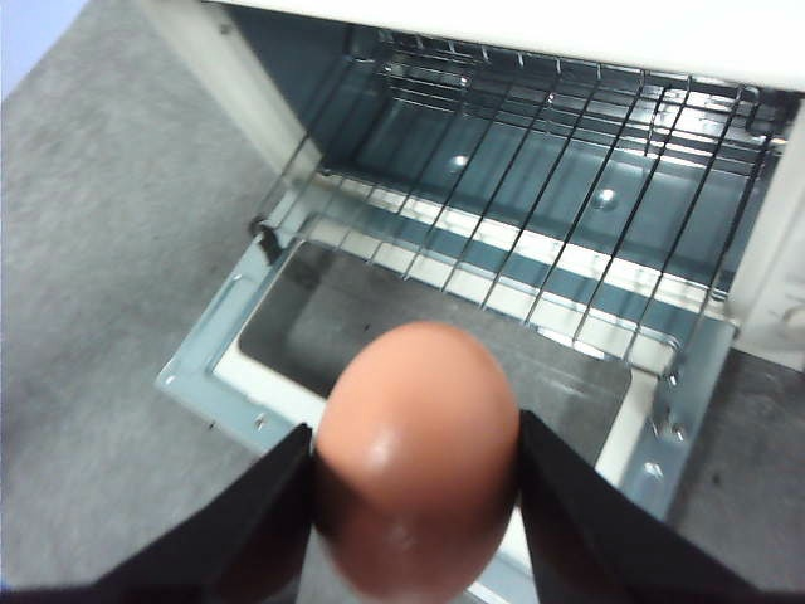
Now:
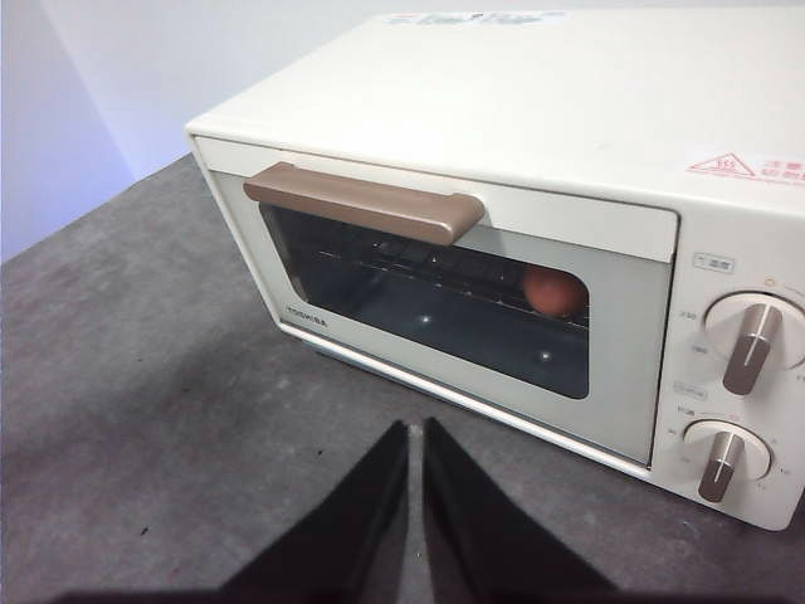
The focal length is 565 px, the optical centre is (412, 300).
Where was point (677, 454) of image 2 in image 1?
[774, 331]
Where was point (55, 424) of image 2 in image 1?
[93, 319]
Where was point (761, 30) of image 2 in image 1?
out of view
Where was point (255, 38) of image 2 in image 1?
out of view
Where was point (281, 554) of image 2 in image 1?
on the gripper
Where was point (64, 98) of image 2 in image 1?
out of view
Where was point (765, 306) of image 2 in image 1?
out of view
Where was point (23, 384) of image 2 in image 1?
[46, 277]
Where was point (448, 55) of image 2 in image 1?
out of view
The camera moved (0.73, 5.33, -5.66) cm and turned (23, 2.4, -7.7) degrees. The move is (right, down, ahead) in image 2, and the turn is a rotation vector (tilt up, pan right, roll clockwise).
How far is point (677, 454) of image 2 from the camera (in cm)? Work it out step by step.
Match in image 1: (774, 331)
Lens distortion: small
Corrected for the turn = (774, 331) rotated by (-23, -2.4, 7.7) degrees = (761, 627)
Disparity in y = 627 − 454 = 173 px
Pixels from centre = 627 − 300 = 327 px
Depth = (focal length × move down − pixels from centre × move ahead) / disparity = (565 × 5.33 − 327 × (-5.66)) / 173 = (3011.45 − (-1850.82)) / 173 = 4862.27 / 173 = 28.1 cm
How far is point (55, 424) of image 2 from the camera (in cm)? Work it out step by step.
Match in image 1: (93, 319)
Lens distortion: small
Corrected for the turn = (93, 319) rotated by (-23, -2.4, 7.7) degrees = (16, 513)
Disparity in y = 513 − 424 = 89 px
Pixels from centre = 513 − 300 = 213 px
Depth = (focal length × move down − pixels from centre × move ahead) / disparity = (565 × 5.33 − 213 × (-5.66)) / 89 = (3011.45 − (-1205.58)) / 89 = 4217.03 / 89 = 47.4 cm
